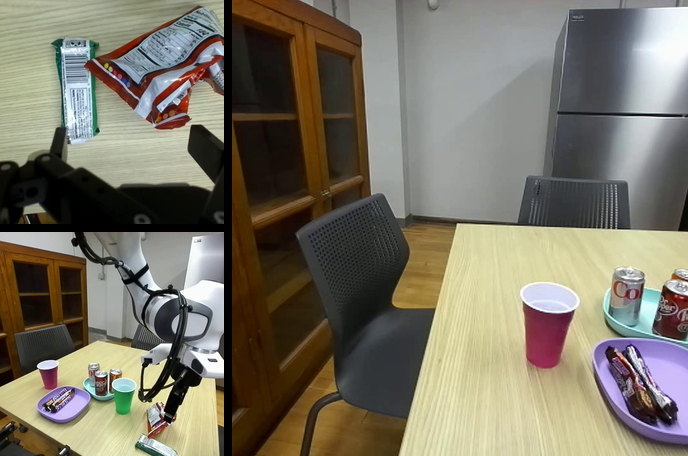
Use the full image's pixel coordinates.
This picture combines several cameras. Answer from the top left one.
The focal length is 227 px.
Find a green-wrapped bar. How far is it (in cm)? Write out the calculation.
Location: (77, 90)
Opposite edges: (74, 38), (87, 140)
Span in pixels = √((87 - 74)² + (140 - 38)²) = 103 px
True span ≈ 12.2 cm
Distance from the camera = focal length × true span / span in pixels = 227 × 12.2 / 103 = 26.9 cm
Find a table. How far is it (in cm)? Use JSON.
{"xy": [27, 93], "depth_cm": 28.5}
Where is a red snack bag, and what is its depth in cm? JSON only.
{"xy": [164, 59], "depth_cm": 22.0}
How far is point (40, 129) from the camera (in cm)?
29.5
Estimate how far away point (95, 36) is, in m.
0.27
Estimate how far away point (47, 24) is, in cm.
26.6
